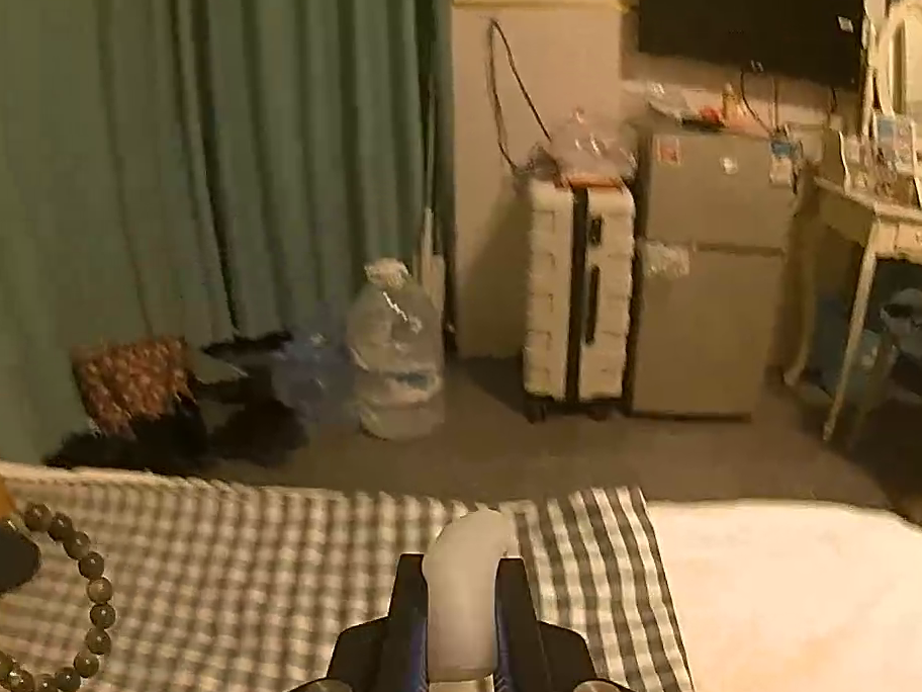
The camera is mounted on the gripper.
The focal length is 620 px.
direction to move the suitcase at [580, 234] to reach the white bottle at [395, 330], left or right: left
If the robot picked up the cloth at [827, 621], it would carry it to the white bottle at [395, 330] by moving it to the left in the frame.
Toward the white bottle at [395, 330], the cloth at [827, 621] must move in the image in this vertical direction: up.
